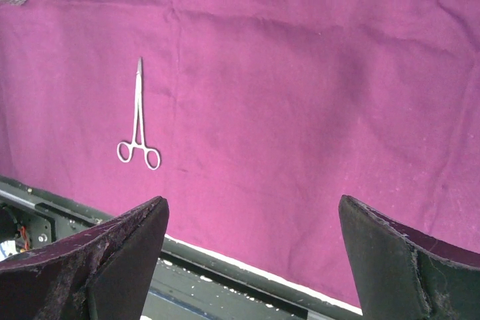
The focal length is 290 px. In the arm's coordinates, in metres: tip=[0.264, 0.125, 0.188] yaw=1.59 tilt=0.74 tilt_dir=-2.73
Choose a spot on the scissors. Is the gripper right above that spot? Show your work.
Scissors: at (132, 145)
Going straight down, the gripper lands at: (308, 151)
Gap right in the image ≈ -0.236 m
Gap up in the image ≈ -0.005 m (measured in the arm's xy plane; from this camera angle, the point appears above the landing spot)
Image right, in the arm's axes = (cos(yaw), sin(yaw)) = (cos(1.59), sin(1.59)) = (-0.019, 1.000)
Image up, in the arm's axes = (-sin(yaw), cos(yaw)) = (-1.000, -0.019)
Move = gap right · image right + gap up · image up = -0.236 · (-0.019, 1.000) + (-0.005) · (-1.000, -0.019) = (0.009, -0.236) m
New position = tip + move = (0.264, 0.125) + (0.009, -0.236) = (0.273, -0.111) m
Length of the move = √(0.009² + (-0.236)²) = 0.236 m
Lined up (within 0.02 m)? 0.236 ≥ 0.02, so no
